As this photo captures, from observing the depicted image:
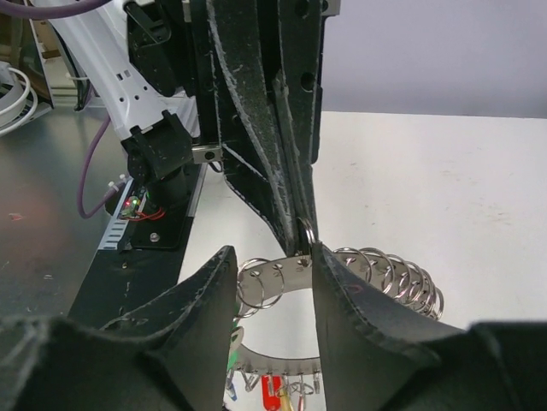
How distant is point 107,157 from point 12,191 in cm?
15.8

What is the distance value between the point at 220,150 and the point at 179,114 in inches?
12.15

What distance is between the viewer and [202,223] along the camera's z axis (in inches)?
22.12

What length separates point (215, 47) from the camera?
7.01 inches

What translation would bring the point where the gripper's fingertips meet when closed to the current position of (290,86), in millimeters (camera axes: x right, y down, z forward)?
(8, -78, 33)

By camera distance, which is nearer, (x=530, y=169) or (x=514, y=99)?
(x=530, y=169)

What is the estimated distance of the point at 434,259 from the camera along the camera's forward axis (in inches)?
20.11

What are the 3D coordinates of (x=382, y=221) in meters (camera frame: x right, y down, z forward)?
(0.165, 0.024, 0.558)

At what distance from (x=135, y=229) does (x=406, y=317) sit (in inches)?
20.78

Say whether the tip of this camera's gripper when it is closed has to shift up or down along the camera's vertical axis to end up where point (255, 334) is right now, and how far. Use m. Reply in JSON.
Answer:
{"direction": "down", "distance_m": 0.137}

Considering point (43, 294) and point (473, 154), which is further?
point (473, 154)

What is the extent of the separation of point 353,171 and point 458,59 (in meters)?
0.317

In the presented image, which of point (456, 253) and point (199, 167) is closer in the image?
point (456, 253)

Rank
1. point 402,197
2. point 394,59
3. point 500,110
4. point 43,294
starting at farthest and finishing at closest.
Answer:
point 500,110
point 394,59
point 402,197
point 43,294

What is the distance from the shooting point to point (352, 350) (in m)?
0.072

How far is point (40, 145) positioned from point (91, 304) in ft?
1.246

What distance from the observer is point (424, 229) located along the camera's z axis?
1.792 ft

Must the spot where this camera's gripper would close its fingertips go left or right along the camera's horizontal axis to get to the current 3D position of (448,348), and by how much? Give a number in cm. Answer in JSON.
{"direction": "right", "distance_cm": 1.8}

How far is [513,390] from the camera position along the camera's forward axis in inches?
1.15

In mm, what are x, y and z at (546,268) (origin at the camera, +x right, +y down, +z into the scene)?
(374, 86, 496)

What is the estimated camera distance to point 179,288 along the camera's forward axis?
0.099 meters

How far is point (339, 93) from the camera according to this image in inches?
30.33

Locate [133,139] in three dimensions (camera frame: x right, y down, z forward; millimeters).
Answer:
(-177, -84, 469)

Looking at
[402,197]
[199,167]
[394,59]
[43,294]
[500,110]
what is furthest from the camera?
[500,110]

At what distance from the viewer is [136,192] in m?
0.592

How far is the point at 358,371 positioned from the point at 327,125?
26.92 inches

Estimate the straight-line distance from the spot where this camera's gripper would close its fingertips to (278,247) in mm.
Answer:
381
